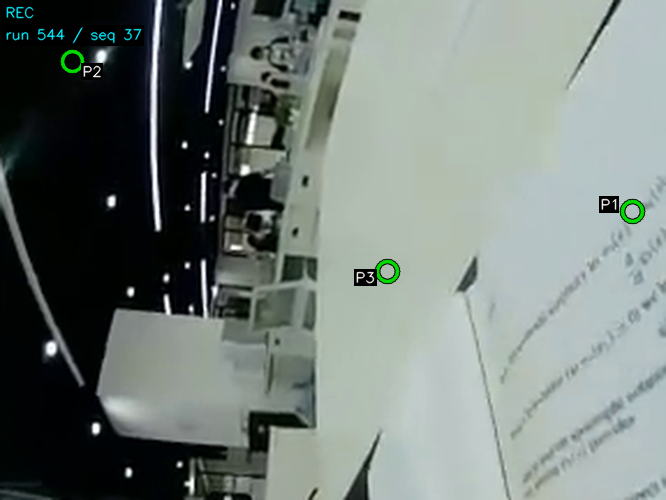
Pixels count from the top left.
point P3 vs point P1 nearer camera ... Point P1.
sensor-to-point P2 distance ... 345.8 cm.
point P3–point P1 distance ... 22.7 cm.
